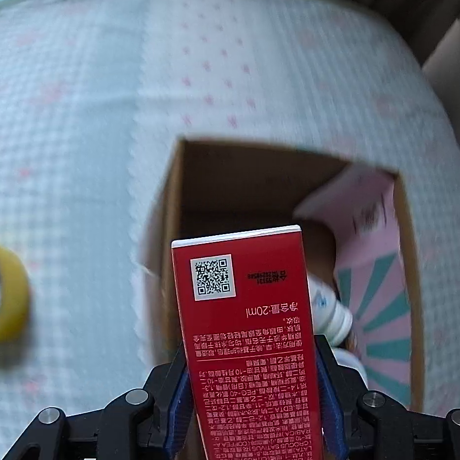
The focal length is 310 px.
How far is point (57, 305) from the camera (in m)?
0.23
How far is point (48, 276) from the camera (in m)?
0.23
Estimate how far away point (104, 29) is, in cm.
29.1
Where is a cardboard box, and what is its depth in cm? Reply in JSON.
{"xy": [222, 186], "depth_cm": 23.2}
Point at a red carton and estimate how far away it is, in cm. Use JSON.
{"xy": [244, 304], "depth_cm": 9.0}
